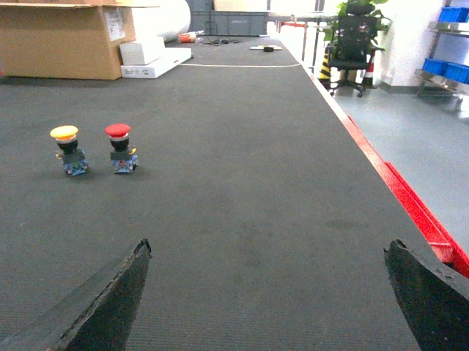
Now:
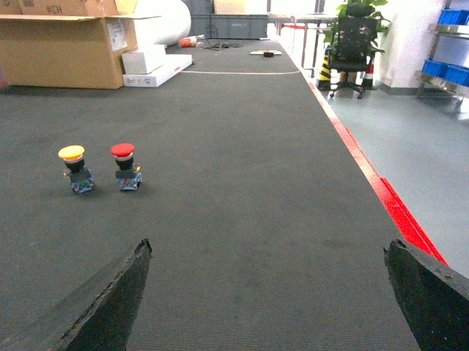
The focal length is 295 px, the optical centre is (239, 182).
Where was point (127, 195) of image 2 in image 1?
[122, 178]
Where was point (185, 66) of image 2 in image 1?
[184, 59]
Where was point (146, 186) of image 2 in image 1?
[143, 169]
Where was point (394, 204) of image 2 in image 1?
[400, 187]
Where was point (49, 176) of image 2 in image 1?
[42, 160]
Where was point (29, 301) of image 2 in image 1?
[15, 280]
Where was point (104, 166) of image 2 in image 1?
[99, 150]
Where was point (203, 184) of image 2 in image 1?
[201, 168]
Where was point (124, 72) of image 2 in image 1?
[122, 63]
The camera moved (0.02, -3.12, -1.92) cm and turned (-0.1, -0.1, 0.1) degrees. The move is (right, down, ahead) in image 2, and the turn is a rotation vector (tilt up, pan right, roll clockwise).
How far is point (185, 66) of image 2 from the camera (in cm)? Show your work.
Same point in image 1: (184, 59)
Lens distortion: small
Without the rotation = (184, 59) rotated by (0.1, 0.1, -0.1) degrees = (184, 59)
Parallax in y = 59 - 66 = -7 px, too small to triangulate
Depth by eye ~ 150.2 cm
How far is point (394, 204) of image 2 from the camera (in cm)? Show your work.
Same point in image 1: (400, 187)
Lens distortion: small
Without the rotation = (400, 187) rotated by (0.1, 0.1, -0.1) degrees = (401, 186)
Parallax in y = 186 - 204 = -18 px
Pixels from centre = 186 - 182 = 4 px
Depth = (focal length * move down - pixels from centre * move ahead) / parallax = (295 * (-3.12) - 4 * (-1.92)) / (-18) = (-920.4 - (-7.68)) / (-18) = -912.72 / (-18) = 50.7 cm
